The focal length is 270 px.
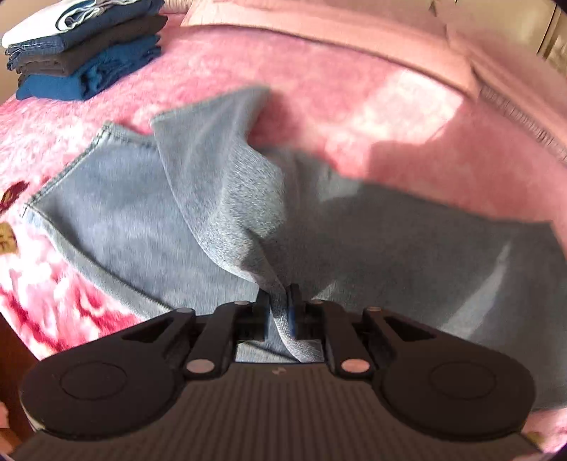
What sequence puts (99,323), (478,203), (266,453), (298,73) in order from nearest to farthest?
(266,453) < (99,323) < (478,203) < (298,73)

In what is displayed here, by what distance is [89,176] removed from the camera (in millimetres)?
224

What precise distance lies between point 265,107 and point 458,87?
51.3 centimetres

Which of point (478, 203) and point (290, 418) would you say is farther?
point (478, 203)

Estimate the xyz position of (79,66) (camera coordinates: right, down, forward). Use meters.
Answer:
(-0.301, -0.244, 0.255)

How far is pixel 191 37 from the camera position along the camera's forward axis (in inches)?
19.00

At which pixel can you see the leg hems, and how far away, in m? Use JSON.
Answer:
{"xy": [106, 141], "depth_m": 0.256}

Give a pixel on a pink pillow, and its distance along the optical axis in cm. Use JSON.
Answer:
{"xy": [319, 28], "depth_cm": 47.0}

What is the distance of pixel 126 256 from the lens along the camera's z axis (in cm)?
18.7

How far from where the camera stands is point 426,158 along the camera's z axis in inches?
12.66

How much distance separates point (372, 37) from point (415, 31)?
110 mm

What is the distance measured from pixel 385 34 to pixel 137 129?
54.8cm

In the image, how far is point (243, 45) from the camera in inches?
18.27

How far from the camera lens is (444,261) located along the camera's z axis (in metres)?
0.209

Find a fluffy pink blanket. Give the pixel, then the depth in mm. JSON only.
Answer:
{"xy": [354, 99], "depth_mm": 376}

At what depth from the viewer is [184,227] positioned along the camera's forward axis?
0.208 m

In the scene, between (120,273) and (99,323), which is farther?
(120,273)

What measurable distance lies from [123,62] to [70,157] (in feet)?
0.732

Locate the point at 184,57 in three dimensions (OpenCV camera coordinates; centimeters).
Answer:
(-18.3, -33.2, 41.4)

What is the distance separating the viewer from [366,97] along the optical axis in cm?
38.7
